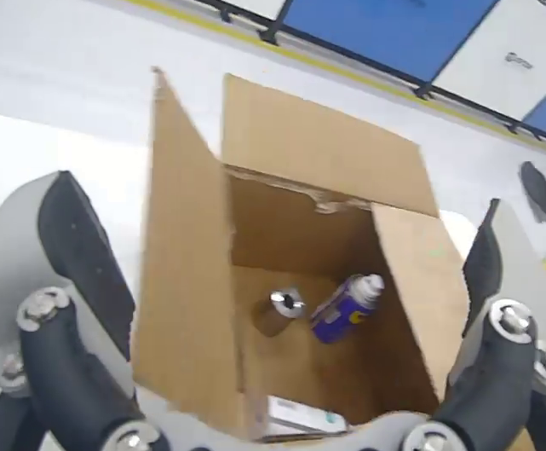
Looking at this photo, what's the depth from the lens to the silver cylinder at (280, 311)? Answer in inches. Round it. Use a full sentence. The camera sees the silver cylinder at (280, 311) at a depth of 18 in.
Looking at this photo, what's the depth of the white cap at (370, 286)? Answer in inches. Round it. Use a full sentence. From the lens, the white cap at (370, 286) is about 18 in away.
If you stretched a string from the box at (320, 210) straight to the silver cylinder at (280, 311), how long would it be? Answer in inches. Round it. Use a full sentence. Taking depth into account, the box at (320, 210) and the silver cylinder at (280, 311) are 5 in apart.
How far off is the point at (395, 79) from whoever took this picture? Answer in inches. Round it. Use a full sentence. Relative to the camera, the point at (395, 79) sits at a depth of 129 in.
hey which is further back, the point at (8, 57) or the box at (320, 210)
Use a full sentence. When the point at (8, 57) and the box at (320, 210) are compared by camera distance, the farther is the point at (8, 57).
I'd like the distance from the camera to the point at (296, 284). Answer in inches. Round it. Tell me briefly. The point at (296, 284) is at a depth of 22 in.
